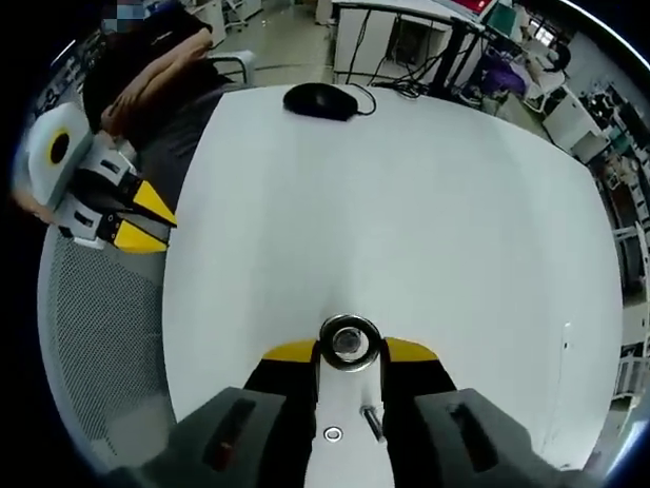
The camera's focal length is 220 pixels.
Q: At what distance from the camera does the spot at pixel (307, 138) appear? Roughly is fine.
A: about 27 centimeters
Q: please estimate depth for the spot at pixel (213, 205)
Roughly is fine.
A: about 24 centimeters
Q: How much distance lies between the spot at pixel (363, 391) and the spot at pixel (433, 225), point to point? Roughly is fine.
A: about 20 centimeters
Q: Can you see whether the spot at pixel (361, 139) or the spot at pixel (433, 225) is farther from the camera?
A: the spot at pixel (361, 139)
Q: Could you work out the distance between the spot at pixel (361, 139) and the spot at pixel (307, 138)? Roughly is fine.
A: about 7 centimeters
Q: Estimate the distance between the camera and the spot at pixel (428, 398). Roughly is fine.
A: about 5 centimeters
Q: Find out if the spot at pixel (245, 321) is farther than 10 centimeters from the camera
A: yes
